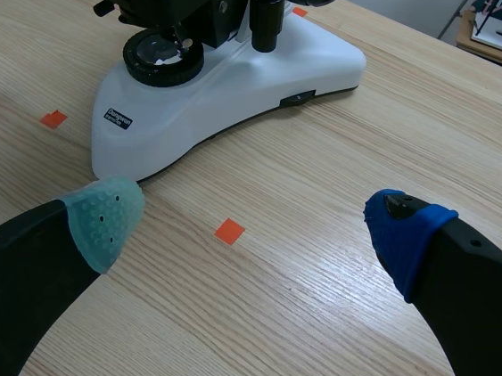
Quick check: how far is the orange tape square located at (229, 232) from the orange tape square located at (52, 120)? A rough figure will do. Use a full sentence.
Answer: The straight-line distance between the orange tape square located at (229, 232) and the orange tape square located at (52, 120) is 21 centimeters.
